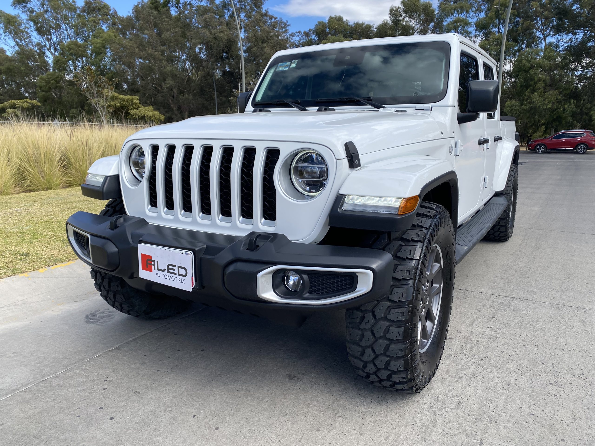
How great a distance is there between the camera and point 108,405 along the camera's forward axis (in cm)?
238

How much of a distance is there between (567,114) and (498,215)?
31.9 m

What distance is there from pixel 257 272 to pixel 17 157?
341 inches

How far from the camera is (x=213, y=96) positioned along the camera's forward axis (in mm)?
42125

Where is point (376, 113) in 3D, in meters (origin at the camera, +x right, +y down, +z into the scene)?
(0.48, -0.67, 2.94)

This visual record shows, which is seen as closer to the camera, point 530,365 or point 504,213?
point 530,365

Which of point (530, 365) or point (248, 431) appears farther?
point (530, 365)

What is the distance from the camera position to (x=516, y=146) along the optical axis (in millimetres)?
5590

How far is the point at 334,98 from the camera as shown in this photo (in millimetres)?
3416

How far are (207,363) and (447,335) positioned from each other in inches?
58.5

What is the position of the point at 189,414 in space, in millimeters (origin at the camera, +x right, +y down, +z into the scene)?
(-512, 913, 2285)

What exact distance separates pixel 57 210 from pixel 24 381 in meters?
4.80

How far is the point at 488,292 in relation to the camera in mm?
3889

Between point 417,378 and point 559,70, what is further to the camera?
point 559,70

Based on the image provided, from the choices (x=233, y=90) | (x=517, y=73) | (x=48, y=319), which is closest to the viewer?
(x=48, y=319)

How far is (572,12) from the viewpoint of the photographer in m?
32.8

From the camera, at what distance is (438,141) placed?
3039 mm

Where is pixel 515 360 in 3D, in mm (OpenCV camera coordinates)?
(1251, 788, 2760)

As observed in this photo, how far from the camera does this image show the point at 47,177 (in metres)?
9.16

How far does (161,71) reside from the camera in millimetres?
40312

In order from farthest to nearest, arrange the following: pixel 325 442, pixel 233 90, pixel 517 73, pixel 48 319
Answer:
1. pixel 233 90
2. pixel 517 73
3. pixel 48 319
4. pixel 325 442

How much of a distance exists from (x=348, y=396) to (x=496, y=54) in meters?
33.9

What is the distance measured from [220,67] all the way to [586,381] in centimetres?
4122
